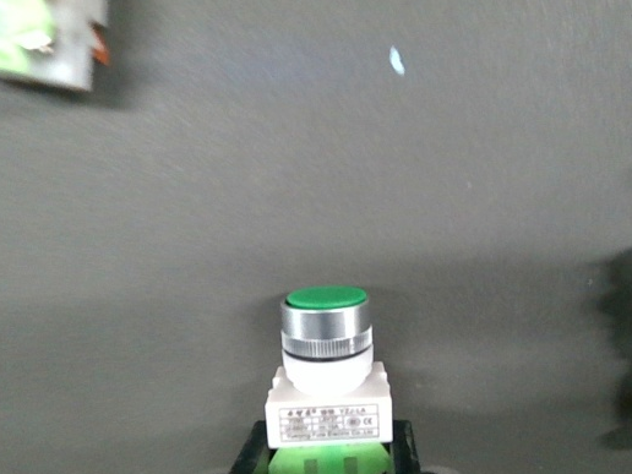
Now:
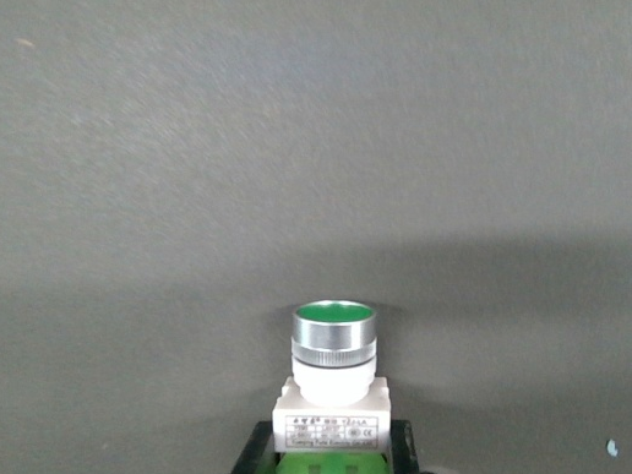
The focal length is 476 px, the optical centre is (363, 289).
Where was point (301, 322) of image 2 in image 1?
moved
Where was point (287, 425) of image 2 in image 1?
moved
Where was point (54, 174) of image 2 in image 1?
out of view
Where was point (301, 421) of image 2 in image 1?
moved
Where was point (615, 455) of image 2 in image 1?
[403, 72]
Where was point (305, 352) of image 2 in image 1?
moved
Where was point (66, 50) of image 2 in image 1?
out of view
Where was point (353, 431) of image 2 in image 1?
moved
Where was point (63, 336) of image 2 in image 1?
out of view
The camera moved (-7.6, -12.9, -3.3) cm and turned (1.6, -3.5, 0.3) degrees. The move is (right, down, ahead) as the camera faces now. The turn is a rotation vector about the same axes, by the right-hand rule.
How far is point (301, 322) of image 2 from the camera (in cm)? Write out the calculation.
Match in image 1: it moved, so can't triangulate
Estimated depth ≈ 15.2 cm
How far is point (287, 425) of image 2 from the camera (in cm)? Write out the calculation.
Match in image 1: it moved, so can't triangulate
Estimated depth ≈ 15.0 cm
